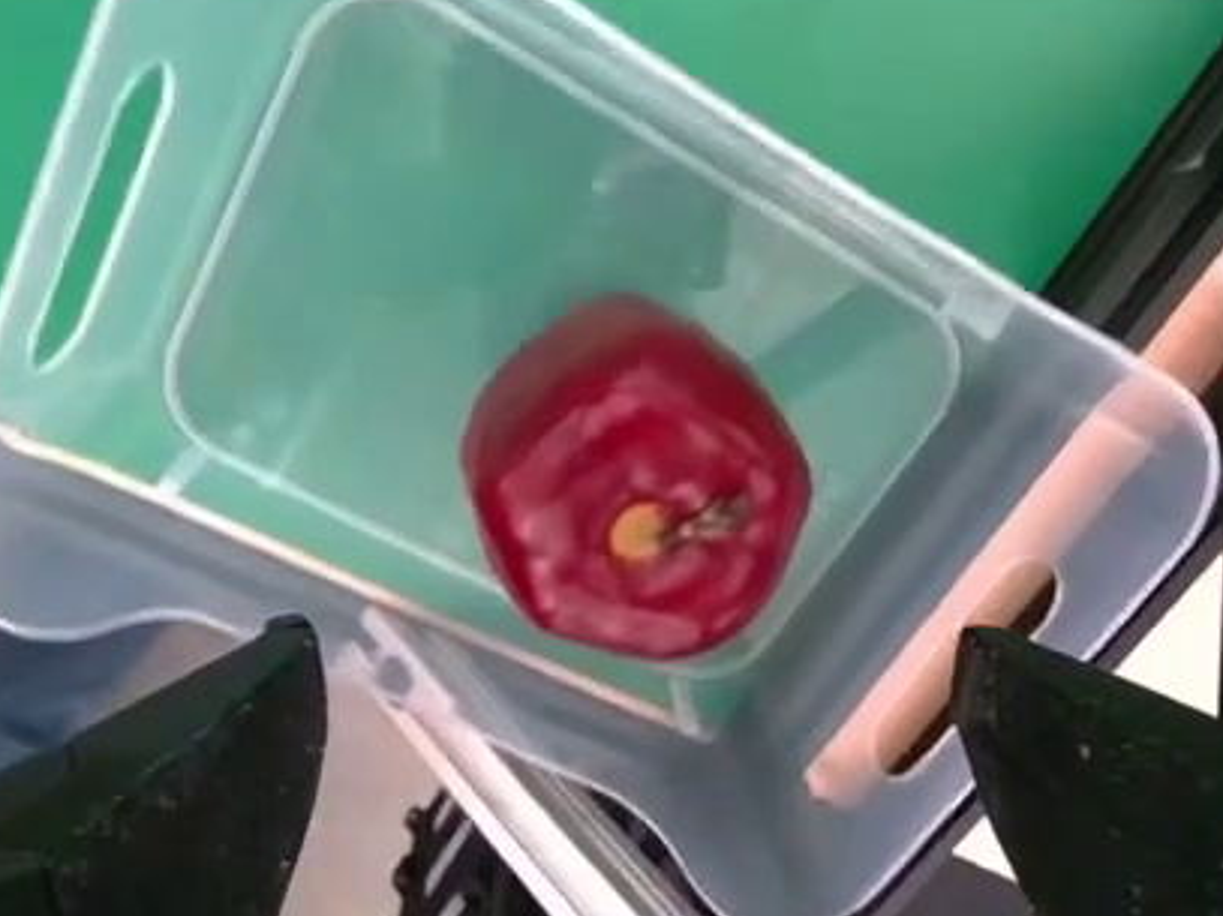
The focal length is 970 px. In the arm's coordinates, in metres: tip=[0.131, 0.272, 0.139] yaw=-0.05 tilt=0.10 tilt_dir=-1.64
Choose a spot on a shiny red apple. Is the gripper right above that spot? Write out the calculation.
Shiny red apple: pixel (632, 518)
Spot straight below the gripper: (621, 432)
Offset right in the picture ≈ 0.002 m
Offset up in the picture ≈ -0.015 m
Picture right, in the arm's axes = (cos(yaw), sin(yaw)) = (cos(-0.05), sin(-0.05)) = (0.999, -0.050)
Picture up, in the arm's axes = (-sin(yaw), cos(yaw)) = (0.050, 0.999)
Move = offset right × picture right + offset up × picture up = 0.002 × (0.999, -0.050) + (-0.015) × (0.050, 0.999) = (0.001, -0.015) m
Target = tip + move = (0.131, 0.272) + (0.001, -0.015) = (0.132, 0.257) m
Distance to move = √(0.001² + (-0.015)²) = 0.015 m
Lined up (within 0.02 m)? 0.015 < 0.02, so yes
